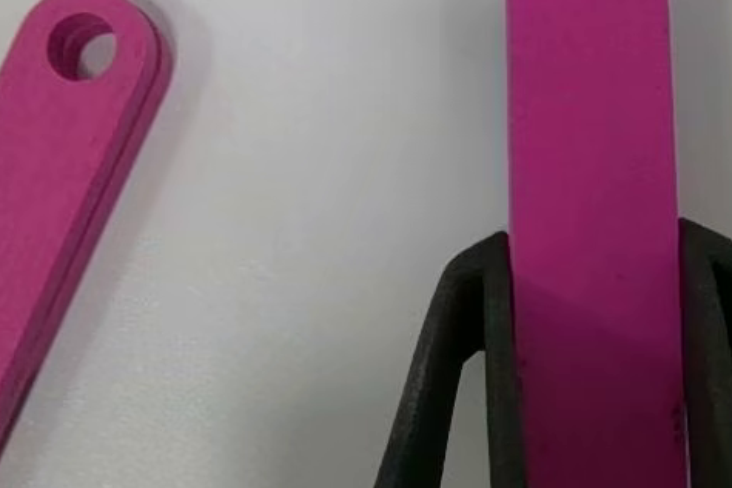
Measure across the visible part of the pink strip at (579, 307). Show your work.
Real span ≈ 1.9 cm
Endpoints: (516, 309), (679, 304)
Apparent span = sqrt((679 - 516)^2 + (309 - 304)^2) = 163 px
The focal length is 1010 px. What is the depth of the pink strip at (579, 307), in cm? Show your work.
Distance from the camera = focal length * real span / apparent span = 1010 * 1.9 / 163 = 11.8 cm
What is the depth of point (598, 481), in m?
0.115
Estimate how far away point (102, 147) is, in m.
0.125
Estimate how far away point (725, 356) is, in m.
0.105
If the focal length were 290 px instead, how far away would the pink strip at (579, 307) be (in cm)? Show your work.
Distance from the camera = focal length * real span / apparent span = 290 * 1.9 / 163 = 3.4 cm
